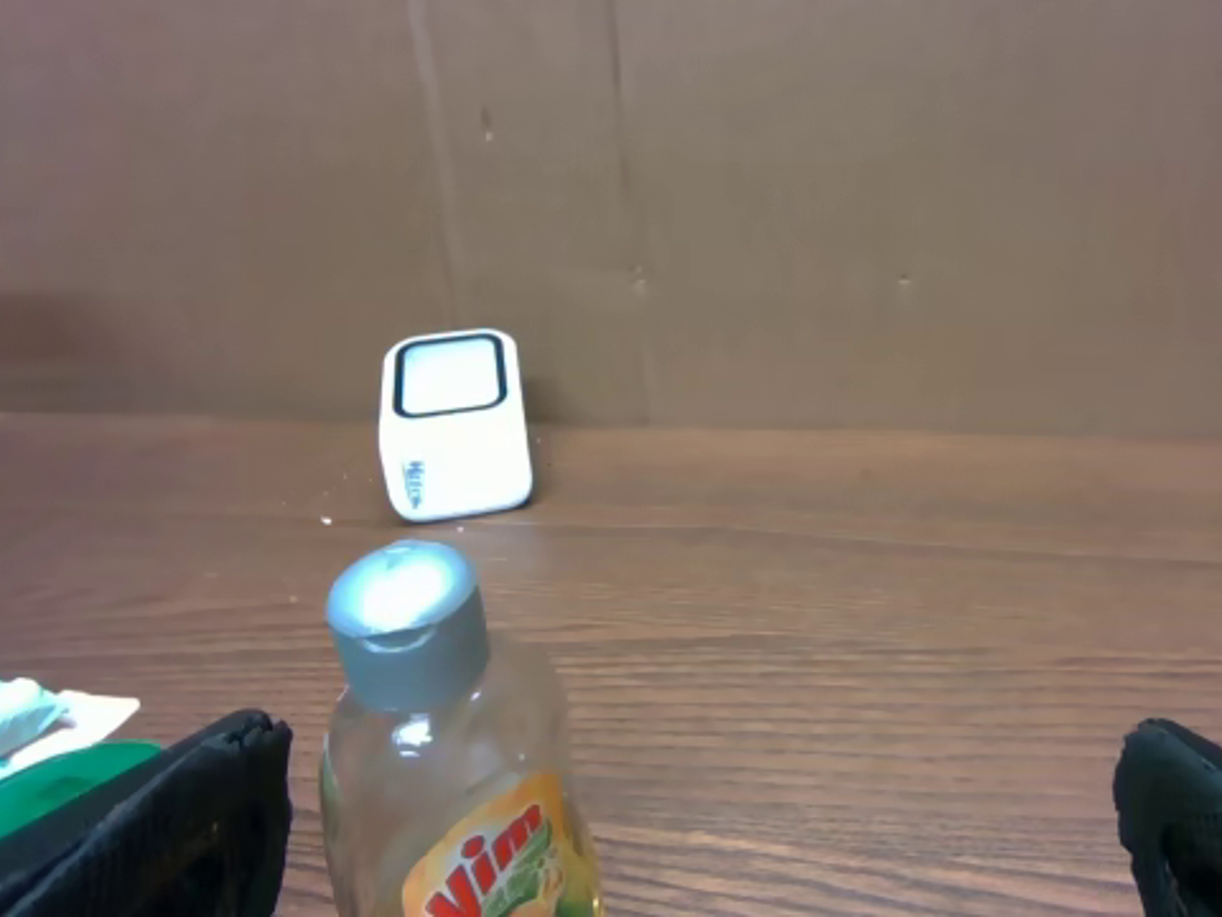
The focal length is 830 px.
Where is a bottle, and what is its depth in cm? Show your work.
Location: (456, 836)
Edge pixels: (329, 728), (563, 728)
Span in pixels = 563 - 329 = 234 px
Real span: about 5.3 cm
Depth = focal length * real span / span in pixels = 830 * 5.3 / 234 = 18.8 cm
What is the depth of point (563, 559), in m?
0.48
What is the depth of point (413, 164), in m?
0.60
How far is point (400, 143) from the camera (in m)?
0.59
